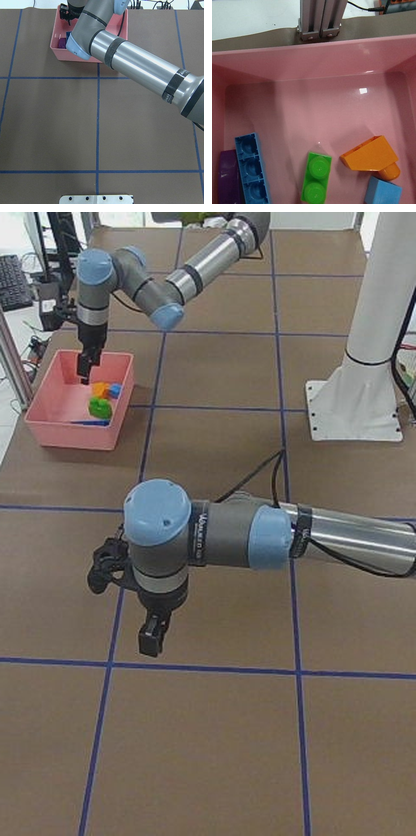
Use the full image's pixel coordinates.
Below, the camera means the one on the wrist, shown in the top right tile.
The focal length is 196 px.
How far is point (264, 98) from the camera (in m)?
0.332
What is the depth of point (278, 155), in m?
0.310
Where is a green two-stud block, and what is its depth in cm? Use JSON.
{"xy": [316, 177], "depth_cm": 24.6}
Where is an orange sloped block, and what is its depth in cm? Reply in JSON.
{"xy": [369, 154], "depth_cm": 27.0}
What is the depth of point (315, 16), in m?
0.287
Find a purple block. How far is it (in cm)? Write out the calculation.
Pixel: (229, 176)
Endpoints: (218, 176), (240, 176)
Apparent size = 240 − 218 = 22 px
Real size ≈ 3.2 cm
Depth = focal length × real size ÷ apparent size = 196 × 3.2 ÷ 22 = 28.5 cm
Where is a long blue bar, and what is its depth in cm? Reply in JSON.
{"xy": [252, 170], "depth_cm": 28.6}
